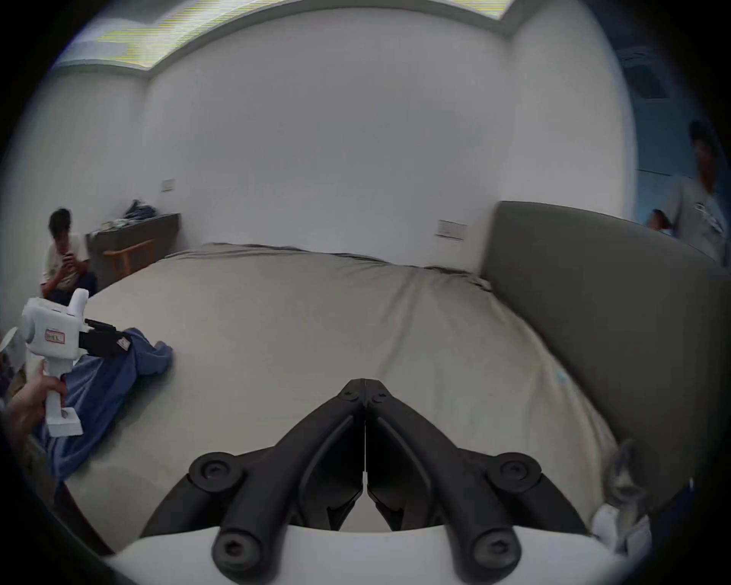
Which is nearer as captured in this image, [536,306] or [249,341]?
[249,341]

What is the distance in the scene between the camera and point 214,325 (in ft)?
1.72

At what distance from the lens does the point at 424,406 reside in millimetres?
391

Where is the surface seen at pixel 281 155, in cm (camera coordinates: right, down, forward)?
(-50.8, -83.3, 107.5)

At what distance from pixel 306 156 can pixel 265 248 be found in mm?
623

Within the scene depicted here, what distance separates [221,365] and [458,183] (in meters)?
1.36

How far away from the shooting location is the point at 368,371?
0.47 m

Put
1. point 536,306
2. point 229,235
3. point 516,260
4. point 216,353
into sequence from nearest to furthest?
point 216,353, point 536,306, point 516,260, point 229,235

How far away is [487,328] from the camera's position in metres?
0.69

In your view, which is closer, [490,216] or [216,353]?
[216,353]

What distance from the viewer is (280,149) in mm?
1063

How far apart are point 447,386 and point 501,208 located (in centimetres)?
107.0

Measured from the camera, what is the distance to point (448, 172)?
1.06 metres

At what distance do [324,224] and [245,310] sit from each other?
2.592 feet

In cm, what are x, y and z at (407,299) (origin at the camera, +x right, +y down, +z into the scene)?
(16.5, 2.6, 83.4)

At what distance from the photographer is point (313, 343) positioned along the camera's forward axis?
535mm

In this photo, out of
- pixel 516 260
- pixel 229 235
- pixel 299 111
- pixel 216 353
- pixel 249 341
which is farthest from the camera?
pixel 229 235

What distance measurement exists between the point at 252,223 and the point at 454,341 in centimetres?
134.7

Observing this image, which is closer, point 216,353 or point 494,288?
point 216,353

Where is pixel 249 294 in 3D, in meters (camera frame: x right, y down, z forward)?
(-0.422, 0.003, 0.722)

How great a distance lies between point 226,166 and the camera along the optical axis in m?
1.10

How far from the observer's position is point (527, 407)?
37.1 cm

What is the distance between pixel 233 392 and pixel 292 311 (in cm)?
34.1
